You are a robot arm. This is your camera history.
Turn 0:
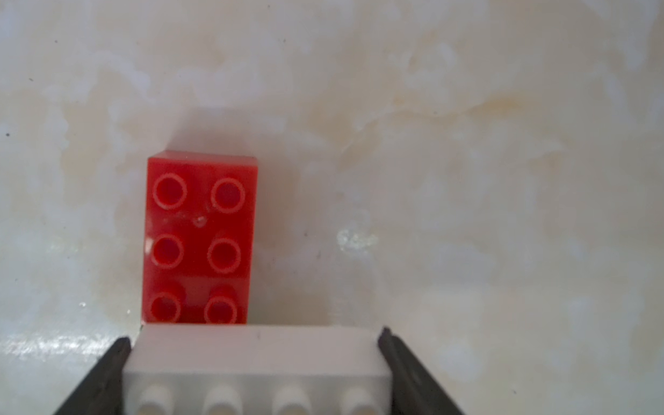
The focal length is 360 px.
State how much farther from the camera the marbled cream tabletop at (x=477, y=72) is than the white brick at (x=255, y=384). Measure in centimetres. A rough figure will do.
5

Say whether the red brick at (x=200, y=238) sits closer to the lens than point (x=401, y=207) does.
yes

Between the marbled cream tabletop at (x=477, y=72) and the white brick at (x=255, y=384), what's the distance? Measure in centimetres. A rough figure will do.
11

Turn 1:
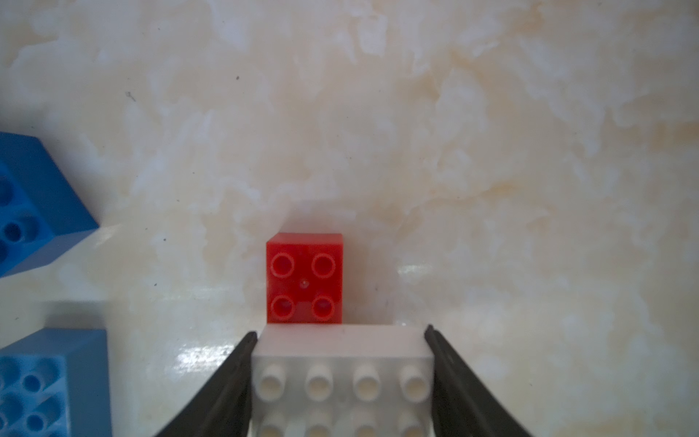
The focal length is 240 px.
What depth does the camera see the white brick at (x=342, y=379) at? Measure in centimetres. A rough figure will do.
7

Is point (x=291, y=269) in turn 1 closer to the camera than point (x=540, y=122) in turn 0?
yes

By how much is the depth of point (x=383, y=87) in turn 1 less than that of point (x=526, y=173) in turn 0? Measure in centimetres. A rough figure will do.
3

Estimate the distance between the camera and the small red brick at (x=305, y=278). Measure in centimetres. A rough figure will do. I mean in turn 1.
9

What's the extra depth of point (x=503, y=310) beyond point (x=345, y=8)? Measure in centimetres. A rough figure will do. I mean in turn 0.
3

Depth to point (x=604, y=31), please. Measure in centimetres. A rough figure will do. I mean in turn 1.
11

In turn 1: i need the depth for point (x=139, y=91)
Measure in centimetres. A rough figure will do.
11

